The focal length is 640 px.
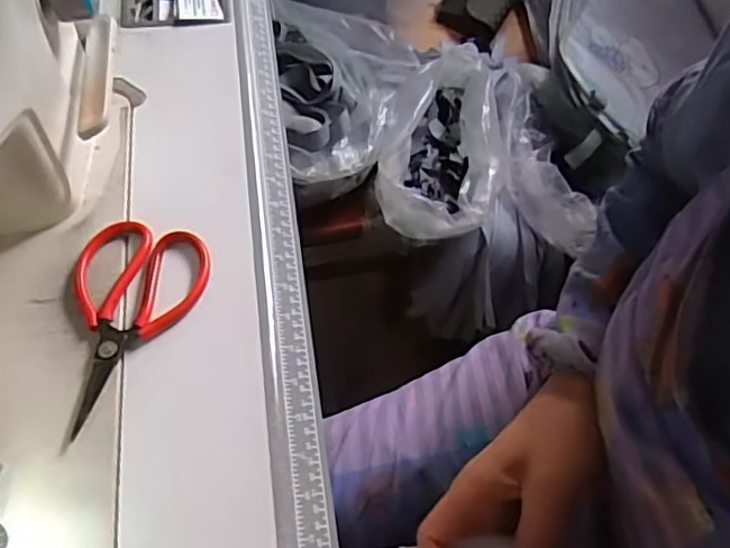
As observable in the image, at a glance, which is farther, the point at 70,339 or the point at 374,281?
the point at 374,281

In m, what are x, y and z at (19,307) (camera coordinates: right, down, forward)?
(-0.240, 0.023, 0.444)

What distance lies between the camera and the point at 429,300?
1.005m

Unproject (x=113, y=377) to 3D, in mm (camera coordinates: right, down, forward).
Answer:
(-162, 67, 413)

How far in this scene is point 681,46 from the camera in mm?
1188

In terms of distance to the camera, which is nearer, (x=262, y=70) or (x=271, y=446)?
(x=271, y=446)

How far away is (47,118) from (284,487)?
1.025 ft

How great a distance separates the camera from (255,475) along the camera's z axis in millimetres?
394

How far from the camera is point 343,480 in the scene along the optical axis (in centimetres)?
53.5

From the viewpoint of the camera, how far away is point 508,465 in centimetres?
36.0

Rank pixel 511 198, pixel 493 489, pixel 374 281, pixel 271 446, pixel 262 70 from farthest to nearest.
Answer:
pixel 374 281 → pixel 511 198 → pixel 262 70 → pixel 271 446 → pixel 493 489

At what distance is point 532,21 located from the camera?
1.187 m

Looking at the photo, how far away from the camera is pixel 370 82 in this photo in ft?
2.772

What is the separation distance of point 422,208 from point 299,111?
20.1 centimetres

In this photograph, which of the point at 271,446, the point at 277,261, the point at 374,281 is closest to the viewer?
the point at 271,446

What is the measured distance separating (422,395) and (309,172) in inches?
12.70

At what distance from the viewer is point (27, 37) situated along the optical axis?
0.418 m

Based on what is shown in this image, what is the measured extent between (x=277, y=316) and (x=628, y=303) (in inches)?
9.27

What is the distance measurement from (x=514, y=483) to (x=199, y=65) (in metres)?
0.441

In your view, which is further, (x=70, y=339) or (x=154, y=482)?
(x=70, y=339)

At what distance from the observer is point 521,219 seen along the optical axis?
94.7cm

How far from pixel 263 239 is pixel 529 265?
0.574 metres

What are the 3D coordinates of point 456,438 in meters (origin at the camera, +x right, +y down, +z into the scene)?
(0.079, 0.143, 0.553)
